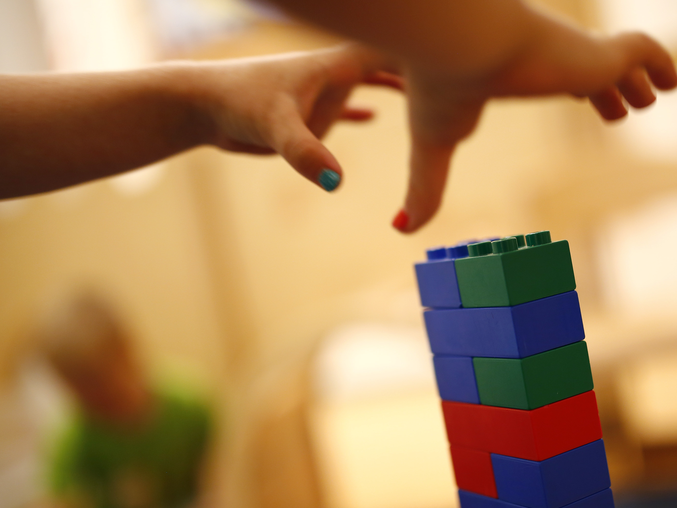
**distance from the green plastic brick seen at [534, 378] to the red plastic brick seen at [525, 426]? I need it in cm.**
The distance is about 1.9 centimeters.

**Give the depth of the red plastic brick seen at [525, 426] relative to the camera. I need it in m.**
The camera is 0.353 meters from the red plastic brick seen at [525, 426].

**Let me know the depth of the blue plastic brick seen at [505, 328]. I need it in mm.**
Looks like 353 millimeters.

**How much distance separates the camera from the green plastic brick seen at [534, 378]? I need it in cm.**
The green plastic brick seen at [534, 378] sits about 35.1 centimeters away.

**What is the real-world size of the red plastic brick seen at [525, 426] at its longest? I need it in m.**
Estimated 0.060 meters.

